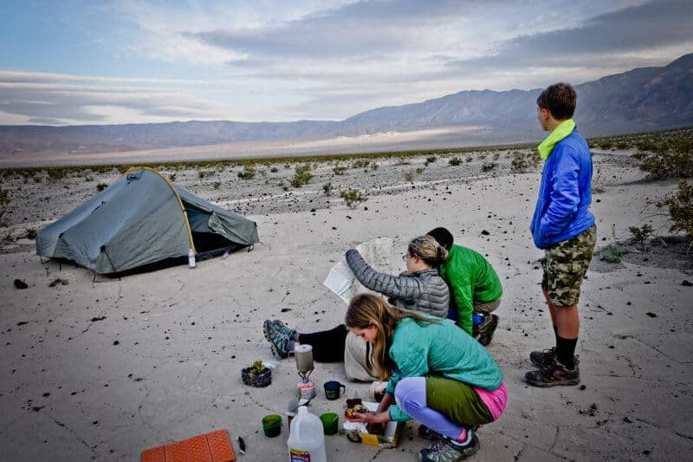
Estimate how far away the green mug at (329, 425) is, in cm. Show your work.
Edge pixels: (329, 412), (329, 435)
Actual span ≈ 18.6 cm
Span in pixels = 435 − 412 = 23 px
Focal length ≈ 430 px
Depth = focal length × actual span / span in pixels = 430 × 18.6 / 23 = 347.7 cm
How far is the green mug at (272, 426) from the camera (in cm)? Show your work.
Edge pixels: (271, 414), (271, 437)
Actual span ≈ 19.1 cm
Span in pixels = 437 − 414 = 23 px
Depth = focal length × actual span / span in pixels = 430 × 19.1 / 23 = 357.1 cm
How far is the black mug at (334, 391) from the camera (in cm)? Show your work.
Edge pixels: (323, 387), (345, 387)
Actual span ≈ 19.9 cm
Span in pixels = 345 − 323 = 22 px
Depth = focal length × actual span / span in pixels = 430 × 19.9 / 22 = 389.0 cm
